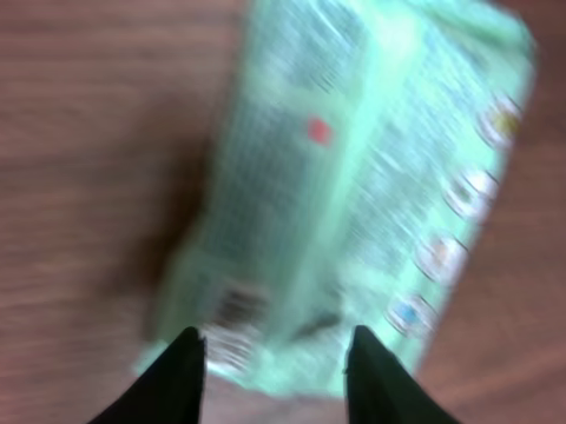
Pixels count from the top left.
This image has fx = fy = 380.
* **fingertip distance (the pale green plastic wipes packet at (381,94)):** 0.067 metres
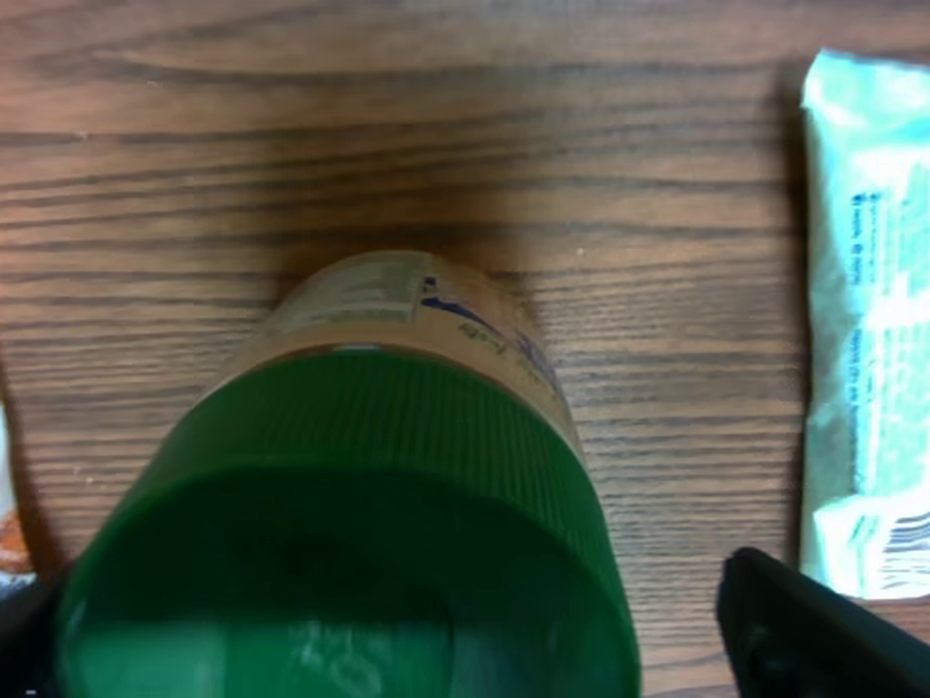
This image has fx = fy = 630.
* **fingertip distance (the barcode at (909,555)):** 0.118 metres
